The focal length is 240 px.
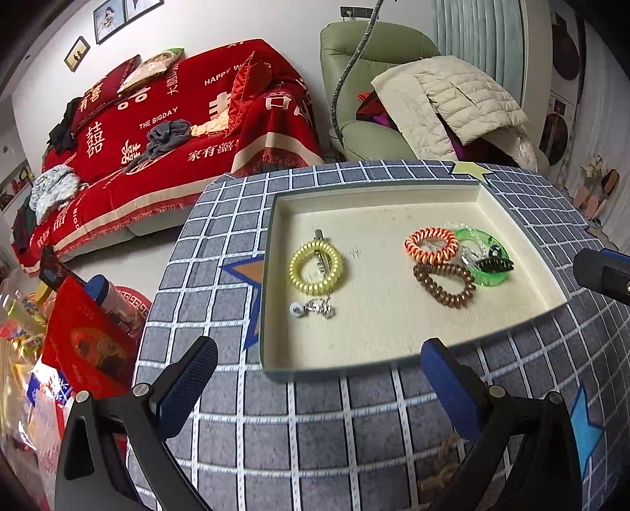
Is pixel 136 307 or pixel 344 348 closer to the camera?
pixel 344 348

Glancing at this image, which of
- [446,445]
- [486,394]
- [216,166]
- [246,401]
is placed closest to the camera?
[486,394]

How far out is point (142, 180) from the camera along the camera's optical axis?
32.56 inches

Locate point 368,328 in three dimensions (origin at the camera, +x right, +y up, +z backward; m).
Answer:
(0.041, -0.048, -0.188)

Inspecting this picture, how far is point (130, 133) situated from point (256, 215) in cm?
158.2

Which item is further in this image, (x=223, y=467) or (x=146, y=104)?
(x=146, y=104)

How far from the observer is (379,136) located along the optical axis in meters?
0.620

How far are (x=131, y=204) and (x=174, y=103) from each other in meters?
0.714

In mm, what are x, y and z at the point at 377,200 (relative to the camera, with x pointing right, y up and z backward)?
(75, 87, -291)

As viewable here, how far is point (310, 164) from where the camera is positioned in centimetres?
81.4

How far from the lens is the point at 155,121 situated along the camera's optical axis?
104.2cm

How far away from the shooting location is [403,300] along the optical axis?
0.201m

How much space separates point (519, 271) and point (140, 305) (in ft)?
2.357

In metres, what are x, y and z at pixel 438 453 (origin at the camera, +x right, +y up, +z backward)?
(0.083, -0.127, -0.116)

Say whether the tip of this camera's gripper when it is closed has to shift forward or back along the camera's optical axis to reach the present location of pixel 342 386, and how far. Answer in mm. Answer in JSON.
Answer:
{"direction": "forward", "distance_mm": 30}

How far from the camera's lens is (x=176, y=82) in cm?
94.6

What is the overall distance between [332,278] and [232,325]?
3.88 inches

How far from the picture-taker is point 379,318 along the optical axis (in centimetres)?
19.2

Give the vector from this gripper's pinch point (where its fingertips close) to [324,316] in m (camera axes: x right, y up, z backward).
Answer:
(0.006, -0.004, -0.068)

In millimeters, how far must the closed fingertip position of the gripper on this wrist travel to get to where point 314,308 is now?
73

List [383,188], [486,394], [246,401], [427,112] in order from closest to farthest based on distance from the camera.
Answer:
1. [486,394]
2. [246,401]
3. [383,188]
4. [427,112]

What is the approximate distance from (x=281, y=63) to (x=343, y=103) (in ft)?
1.985

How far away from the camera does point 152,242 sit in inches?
45.98

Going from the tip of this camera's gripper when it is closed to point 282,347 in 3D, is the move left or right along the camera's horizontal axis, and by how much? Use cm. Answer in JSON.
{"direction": "left", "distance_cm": 2.7}

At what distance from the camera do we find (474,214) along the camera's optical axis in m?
0.276

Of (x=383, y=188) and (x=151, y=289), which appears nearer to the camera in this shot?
(x=383, y=188)

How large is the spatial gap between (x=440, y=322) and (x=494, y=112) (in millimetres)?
645
